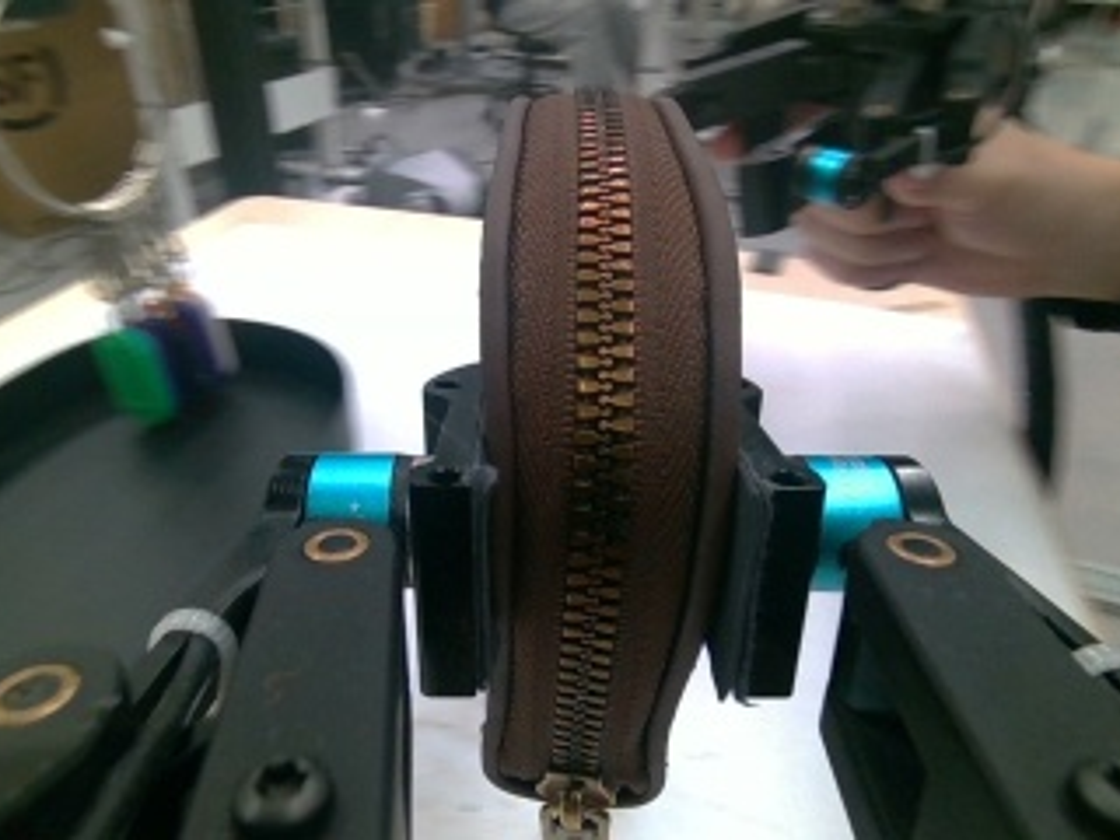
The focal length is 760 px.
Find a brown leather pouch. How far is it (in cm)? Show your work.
Position in the image: (607, 236)
Edges: (496, 464), (734, 462)
Size in pixels = √((734 - 496)² + (464 - 462)²) = 238 px
Actual size ≈ 2.6 cm
Distance from the camera = focal length · actual size / size in pixels = 760 · 2.6 / 238 = 8.3 cm
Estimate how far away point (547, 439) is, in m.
0.082
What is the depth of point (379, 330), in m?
0.434
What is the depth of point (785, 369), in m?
0.406
